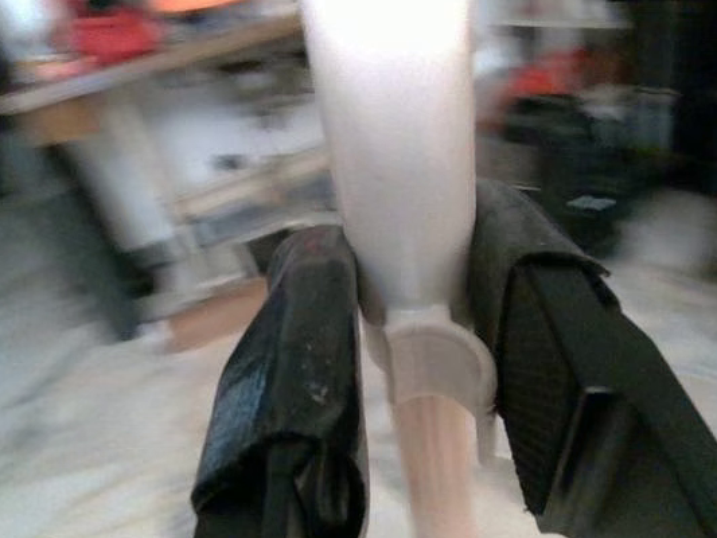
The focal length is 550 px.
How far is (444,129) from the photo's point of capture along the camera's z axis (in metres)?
0.073

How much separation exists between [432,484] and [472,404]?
0.050m

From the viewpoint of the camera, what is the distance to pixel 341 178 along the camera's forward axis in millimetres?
82

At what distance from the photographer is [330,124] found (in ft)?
0.254

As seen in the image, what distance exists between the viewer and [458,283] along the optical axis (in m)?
0.084

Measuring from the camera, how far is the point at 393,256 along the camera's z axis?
0.081 metres

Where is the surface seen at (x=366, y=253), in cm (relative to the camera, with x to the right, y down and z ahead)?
(0.1, -0.2, 8.4)

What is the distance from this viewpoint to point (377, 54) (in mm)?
67

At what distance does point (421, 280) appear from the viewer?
83mm

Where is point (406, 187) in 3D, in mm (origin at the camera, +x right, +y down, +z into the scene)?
(7, -11, 76)

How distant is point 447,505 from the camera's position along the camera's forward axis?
0.127 meters

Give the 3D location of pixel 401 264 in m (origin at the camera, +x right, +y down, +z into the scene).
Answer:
(0.006, -0.001, 0.082)

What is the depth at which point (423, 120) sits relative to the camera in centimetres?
7.1
